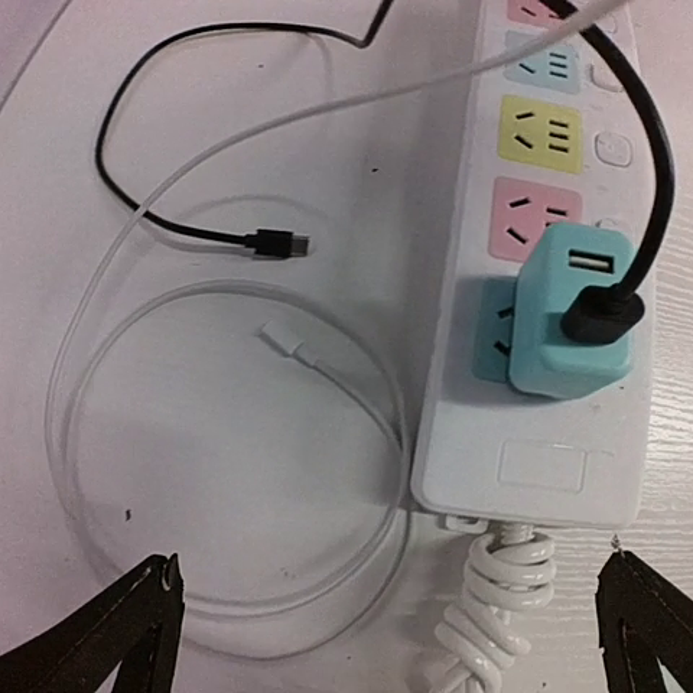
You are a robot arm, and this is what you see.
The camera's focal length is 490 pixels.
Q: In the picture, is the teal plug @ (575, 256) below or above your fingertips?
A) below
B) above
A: B) above
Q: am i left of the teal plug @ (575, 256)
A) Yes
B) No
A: A) Yes
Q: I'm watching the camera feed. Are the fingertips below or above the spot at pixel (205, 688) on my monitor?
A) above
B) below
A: A) above
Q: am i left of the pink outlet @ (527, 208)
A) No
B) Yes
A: B) Yes
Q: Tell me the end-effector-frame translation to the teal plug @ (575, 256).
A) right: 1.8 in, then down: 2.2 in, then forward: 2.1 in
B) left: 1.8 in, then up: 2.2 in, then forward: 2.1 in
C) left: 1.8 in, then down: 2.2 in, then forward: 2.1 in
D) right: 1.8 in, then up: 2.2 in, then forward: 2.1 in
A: D) right: 1.8 in, then up: 2.2 in, then forward: 2.1 in
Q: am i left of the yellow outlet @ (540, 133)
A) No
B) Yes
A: B) Yes
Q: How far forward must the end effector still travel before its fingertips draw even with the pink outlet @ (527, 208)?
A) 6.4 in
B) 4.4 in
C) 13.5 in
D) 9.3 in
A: B) 4.4 in
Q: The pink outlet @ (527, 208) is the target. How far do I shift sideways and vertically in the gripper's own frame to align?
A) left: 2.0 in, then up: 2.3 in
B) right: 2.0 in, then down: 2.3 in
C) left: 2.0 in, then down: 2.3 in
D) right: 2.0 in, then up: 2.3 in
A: D) right: 2.0 in, then up: 2.3 in
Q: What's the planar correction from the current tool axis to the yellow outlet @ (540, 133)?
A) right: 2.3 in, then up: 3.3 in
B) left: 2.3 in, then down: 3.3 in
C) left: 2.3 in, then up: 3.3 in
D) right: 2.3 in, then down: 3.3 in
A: A) right: 2.3 in, then up: 3.3 in
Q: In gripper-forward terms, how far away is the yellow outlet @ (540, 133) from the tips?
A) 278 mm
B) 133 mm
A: B) 133 mm
